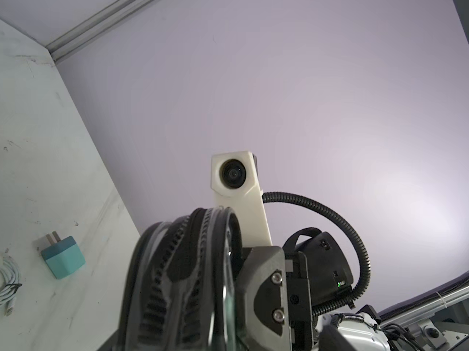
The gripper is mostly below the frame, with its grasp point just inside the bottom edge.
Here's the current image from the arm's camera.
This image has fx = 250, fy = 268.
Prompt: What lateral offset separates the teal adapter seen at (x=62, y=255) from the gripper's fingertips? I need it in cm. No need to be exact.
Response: 24 centimeters to the left.

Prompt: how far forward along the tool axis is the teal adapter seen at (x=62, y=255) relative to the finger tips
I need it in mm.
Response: 215 millimeters.

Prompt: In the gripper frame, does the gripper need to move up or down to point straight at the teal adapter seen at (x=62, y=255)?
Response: Down.

